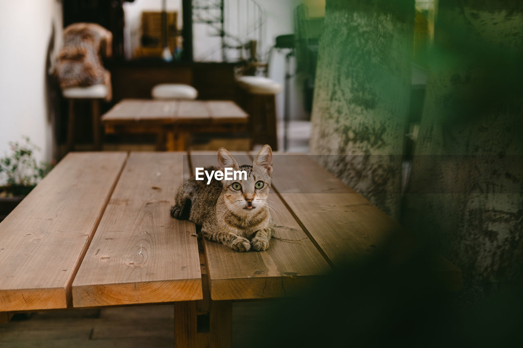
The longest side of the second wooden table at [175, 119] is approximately 0.89 m.
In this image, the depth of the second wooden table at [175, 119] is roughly 4.35 m.
